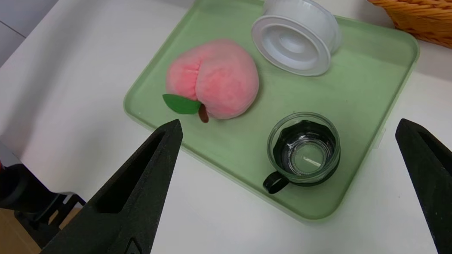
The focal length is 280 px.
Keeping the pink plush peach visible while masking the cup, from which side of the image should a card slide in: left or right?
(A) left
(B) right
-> (B) right
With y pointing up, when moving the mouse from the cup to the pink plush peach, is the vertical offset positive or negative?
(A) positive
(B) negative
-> (A) positive
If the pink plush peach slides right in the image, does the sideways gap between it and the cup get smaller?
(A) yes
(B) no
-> (A) yes
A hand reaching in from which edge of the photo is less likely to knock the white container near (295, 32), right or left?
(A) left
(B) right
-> (A) left
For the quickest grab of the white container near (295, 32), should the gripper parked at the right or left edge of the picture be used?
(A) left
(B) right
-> (B) right
